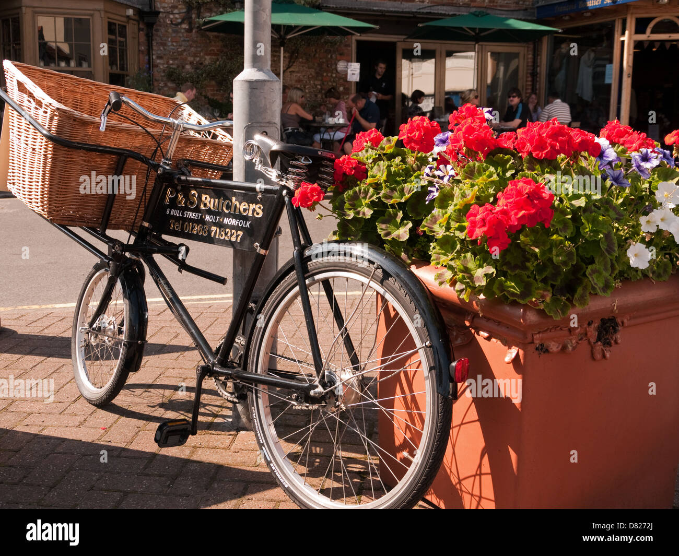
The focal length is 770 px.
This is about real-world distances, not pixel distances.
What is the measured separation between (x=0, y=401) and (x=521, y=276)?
2797 mm

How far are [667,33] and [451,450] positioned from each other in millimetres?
17043

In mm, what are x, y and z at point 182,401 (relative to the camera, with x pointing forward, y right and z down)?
(3863, -788, 621)

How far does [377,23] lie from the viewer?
59.9 feet

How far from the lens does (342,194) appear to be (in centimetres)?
283

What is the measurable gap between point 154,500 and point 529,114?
14.1 metres

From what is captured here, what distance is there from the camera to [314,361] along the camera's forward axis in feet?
8.52

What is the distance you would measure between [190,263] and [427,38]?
1010 centimetres

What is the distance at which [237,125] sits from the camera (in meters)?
3.39

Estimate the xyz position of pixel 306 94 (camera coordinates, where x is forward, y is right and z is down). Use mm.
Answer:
(17906, -760, -4278)

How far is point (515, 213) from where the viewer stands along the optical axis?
215 cm

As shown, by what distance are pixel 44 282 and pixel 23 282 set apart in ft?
0.61

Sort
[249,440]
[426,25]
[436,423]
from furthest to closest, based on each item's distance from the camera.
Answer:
[426,25] > [249,440] > [436,423]

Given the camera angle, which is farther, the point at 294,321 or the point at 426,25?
the point at 426,25

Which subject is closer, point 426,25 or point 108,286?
point 108,286

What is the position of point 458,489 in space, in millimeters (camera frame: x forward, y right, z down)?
(2645, 408, 727)

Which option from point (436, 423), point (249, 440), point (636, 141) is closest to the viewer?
point (436, 423)

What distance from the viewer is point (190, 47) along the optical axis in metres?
17.0

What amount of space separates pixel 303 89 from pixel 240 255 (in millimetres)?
15058

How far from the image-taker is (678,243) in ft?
8.55

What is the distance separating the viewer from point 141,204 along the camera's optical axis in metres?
3.57

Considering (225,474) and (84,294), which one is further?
(84,294)

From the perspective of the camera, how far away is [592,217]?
7.45ft
